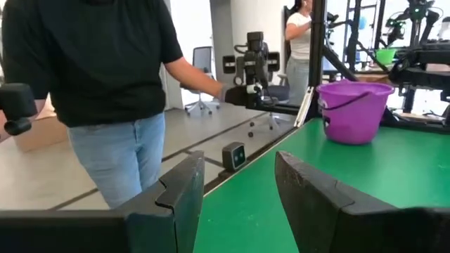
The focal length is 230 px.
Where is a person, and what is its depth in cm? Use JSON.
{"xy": [105, 70], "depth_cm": 58.6}
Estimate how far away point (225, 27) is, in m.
4.340
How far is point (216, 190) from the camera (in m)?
0.409
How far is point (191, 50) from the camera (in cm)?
424.2
